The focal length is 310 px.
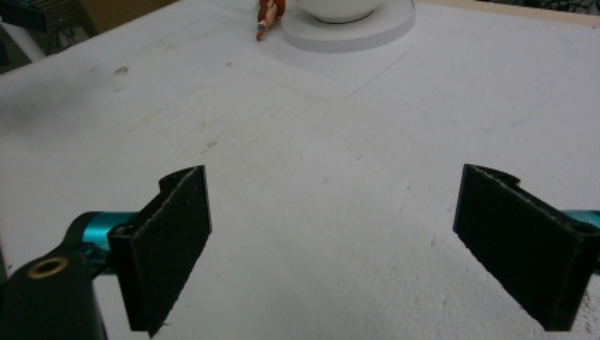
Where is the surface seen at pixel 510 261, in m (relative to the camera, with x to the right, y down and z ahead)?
(0.054, 0.023, 0.078)

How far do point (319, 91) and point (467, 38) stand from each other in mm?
172

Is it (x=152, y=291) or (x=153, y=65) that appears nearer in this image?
(x=152, y=291)

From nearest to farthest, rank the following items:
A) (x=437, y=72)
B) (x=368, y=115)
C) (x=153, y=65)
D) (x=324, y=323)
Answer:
1. (x=324, y=323)
2. (x=368, y=115)
3. (x=437, y=72)
4. (x=153, y=65)

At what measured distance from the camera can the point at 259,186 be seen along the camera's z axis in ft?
0.736

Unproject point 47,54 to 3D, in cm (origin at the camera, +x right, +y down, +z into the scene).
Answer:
(-163.9, -74.7, 198.4)

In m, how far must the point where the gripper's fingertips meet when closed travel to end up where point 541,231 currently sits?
0.064

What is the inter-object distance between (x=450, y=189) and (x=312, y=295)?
0.110 m

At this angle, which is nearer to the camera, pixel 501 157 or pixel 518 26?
pixel 501 157

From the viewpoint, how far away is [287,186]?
0.220m

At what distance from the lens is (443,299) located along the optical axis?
152mm

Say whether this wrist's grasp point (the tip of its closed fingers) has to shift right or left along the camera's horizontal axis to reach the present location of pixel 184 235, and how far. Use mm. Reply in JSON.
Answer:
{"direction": "left", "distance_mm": 40}

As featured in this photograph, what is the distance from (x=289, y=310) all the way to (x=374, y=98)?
0.635 feet

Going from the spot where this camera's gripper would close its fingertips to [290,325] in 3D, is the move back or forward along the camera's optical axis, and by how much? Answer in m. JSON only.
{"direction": "forward", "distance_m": 0.043}

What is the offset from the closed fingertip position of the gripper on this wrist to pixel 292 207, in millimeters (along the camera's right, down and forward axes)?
(-14, 19, 94)

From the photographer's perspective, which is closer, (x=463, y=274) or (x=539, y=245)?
(x=539, y=245)

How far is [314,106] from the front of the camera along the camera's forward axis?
0.918 feet

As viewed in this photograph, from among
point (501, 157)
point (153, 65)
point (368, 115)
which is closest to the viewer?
point (501, 157)

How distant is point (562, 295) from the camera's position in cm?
6.4

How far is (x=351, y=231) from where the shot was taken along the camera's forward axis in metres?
0.187

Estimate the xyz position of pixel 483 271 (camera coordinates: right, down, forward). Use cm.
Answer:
(9.5, 5.3, 15.8)

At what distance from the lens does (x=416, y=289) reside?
0.157 metres

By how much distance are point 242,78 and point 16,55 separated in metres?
2.703

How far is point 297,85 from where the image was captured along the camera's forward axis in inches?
12.19

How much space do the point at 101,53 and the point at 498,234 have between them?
55.5 cm

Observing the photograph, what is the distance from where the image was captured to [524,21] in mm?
328

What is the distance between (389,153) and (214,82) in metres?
0.216
